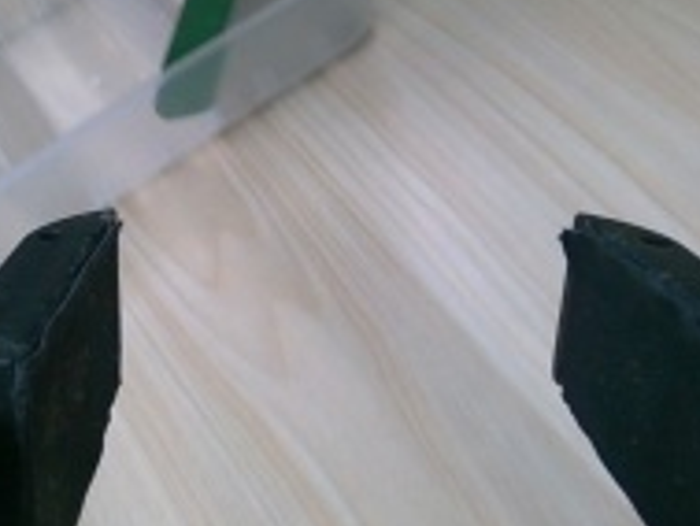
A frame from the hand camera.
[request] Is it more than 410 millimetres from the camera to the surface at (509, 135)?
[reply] nope
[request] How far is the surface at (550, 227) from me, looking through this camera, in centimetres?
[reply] 27.3 centimetres
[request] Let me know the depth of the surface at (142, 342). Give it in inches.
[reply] 10.6 inches
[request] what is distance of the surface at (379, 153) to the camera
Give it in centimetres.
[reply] 29.6 centimetres
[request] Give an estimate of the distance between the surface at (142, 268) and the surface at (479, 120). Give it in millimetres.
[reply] 134 millimetres
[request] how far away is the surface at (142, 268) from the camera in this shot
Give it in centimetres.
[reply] 28.5 centimetres
